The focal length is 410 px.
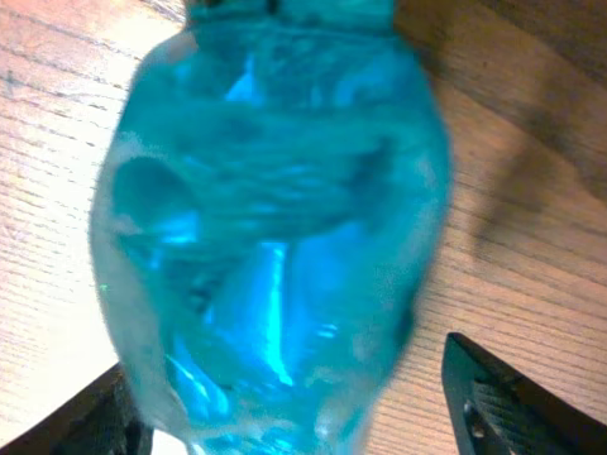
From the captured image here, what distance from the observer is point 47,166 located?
0.10m

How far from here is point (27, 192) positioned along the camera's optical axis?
4.27 inches

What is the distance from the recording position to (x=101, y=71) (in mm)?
88

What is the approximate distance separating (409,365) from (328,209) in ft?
0.28

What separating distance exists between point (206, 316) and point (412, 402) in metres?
0.11

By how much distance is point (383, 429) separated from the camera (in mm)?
162

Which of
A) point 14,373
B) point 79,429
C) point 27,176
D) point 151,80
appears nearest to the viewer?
point 79,429

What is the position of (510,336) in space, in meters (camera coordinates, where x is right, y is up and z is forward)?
(0.063, -0.034, 0.128)

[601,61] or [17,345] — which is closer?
[601,61]

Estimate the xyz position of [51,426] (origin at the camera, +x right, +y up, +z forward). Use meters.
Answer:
(-0.038, -0.030, 0.060)

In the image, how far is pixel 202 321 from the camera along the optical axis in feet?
0.24

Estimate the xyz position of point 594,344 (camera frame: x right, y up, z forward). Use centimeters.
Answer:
(8.8, -3.6, 12.7)

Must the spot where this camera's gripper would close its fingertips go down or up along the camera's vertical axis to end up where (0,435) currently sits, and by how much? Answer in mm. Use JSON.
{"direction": "down", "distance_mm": 65}

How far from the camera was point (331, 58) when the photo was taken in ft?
0.25

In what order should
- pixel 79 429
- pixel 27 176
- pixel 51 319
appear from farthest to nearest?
pixel 51 319 > pixel 27 176 > pixel 79 429

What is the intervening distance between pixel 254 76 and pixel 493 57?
48 mm

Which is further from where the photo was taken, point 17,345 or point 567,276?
point 17,345

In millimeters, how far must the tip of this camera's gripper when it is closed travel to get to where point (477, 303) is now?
61

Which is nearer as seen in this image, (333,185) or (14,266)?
(333,185)

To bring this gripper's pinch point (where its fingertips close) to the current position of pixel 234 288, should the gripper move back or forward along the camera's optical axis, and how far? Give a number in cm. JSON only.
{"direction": "back", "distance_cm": 2.3}

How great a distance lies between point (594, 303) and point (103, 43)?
142 mm

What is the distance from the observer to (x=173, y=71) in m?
0.08

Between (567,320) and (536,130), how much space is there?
64mm

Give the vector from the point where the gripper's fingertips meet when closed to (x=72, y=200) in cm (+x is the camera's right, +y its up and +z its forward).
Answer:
(-5.9, 4.2, 1.4)

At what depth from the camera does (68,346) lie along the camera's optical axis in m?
0.15

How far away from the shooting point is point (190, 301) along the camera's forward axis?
0.07 m

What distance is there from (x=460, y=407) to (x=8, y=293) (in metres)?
0.14
